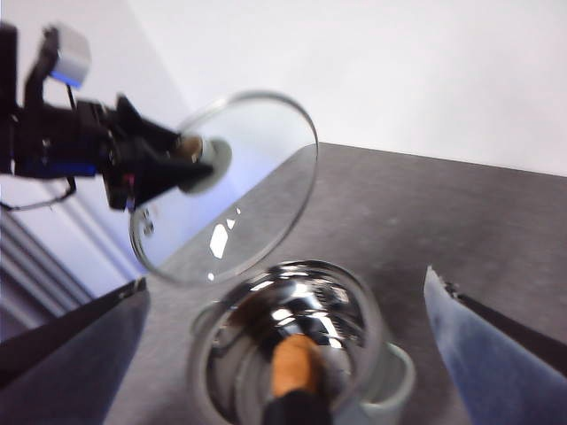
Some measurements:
Give the along-axis distance from the fingertip plane to the orange-brown potato at (297,366). I need it in inches.
About 10.4 inches

How far ahead of your fingertips is the steamer at (376,333), counting only the way the gripper faces? I need it in inches.
About 8.8 inches

Which way is the steamer at (376,333) from the gripper, left or right?
Right

